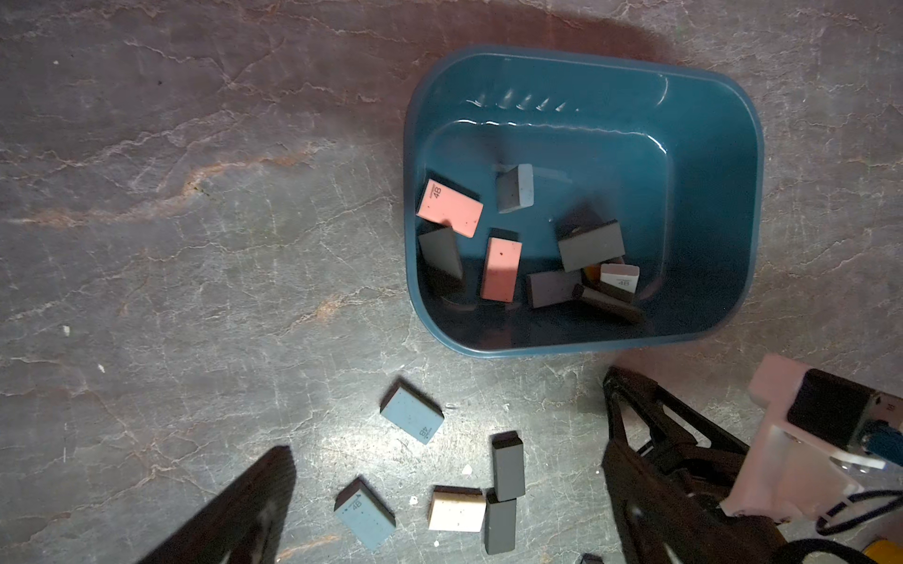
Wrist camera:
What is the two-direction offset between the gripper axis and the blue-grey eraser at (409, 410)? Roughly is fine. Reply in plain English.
The sideways and vertical offset from the gripper's axis to the blue-grey eraser at (409, 410) is 1 inch left and 4 inches down.
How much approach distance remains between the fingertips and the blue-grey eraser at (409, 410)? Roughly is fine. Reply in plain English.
The forward distance from the fingertips along the tool axis to the blue-grey eraser at (409, 410) is 4 inches.
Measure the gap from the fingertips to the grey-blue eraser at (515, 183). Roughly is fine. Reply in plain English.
Distance from the fingertips to the grey-blue eraser at (515, 183): 6 inches.
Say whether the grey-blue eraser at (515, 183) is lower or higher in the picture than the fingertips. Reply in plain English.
The grey-blue eraser at (515, 183) is higher in the picture.
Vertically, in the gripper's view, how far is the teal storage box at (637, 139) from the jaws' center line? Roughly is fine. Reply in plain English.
In the tool frame, the up-or-down offset from the tool line to the teal storage box at (637, 139) is 3 inches up.
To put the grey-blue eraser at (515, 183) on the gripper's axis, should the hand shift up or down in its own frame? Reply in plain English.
For pointing at the grey-blue eraser at (515, 183), the required vertical shift in the gripper frame is up.
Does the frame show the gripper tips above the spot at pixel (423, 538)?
Yes.
